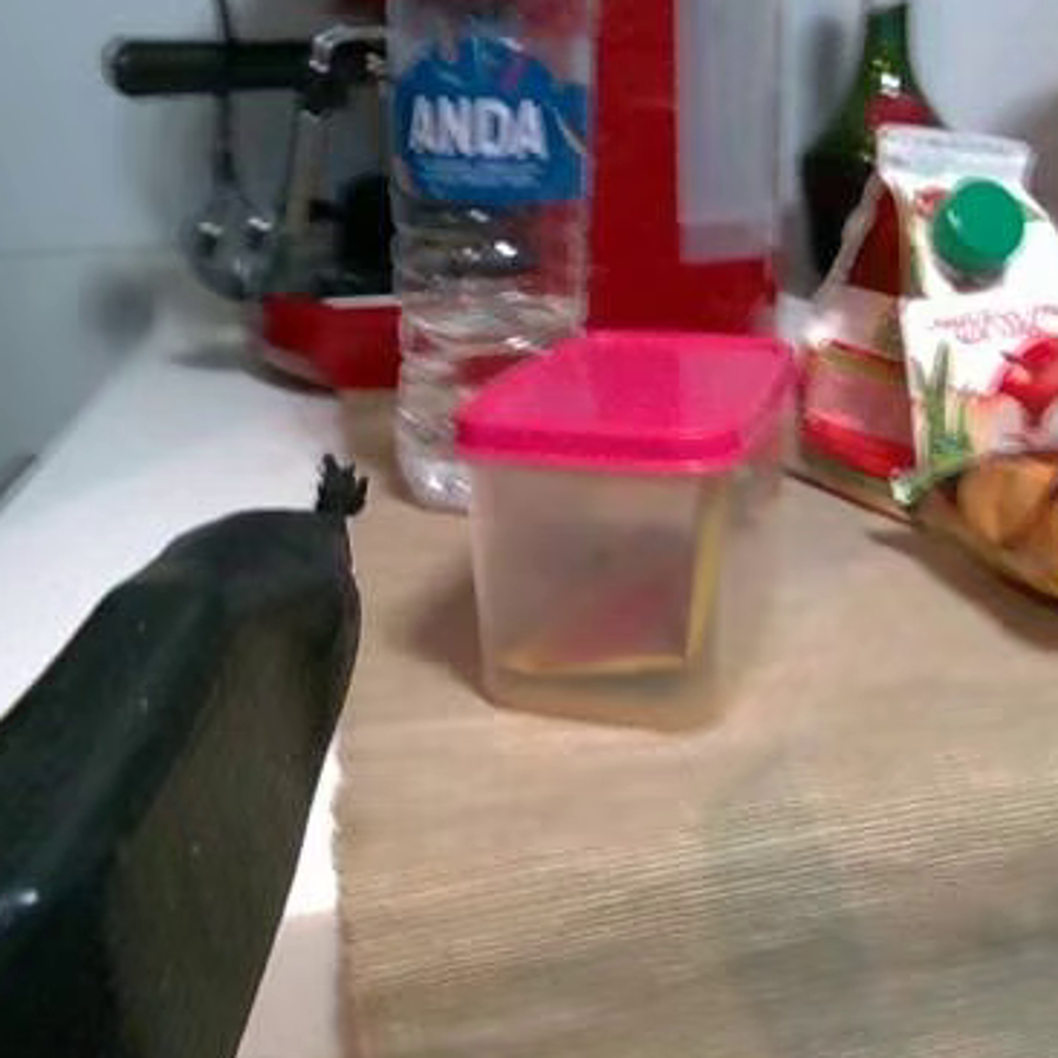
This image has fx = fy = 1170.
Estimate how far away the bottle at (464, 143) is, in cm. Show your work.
Actual size ≈ 5.9 cm
Edge pixels: (391, 143), (588, 143)
Apparent size = 588 - 391 = 197 px
Depth = focal length * actual size / apparent size = 1170 * 5.9 / 197 = 35.0 cm
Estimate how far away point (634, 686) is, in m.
0.26
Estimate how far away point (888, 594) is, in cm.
31.8
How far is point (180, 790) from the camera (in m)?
0.06
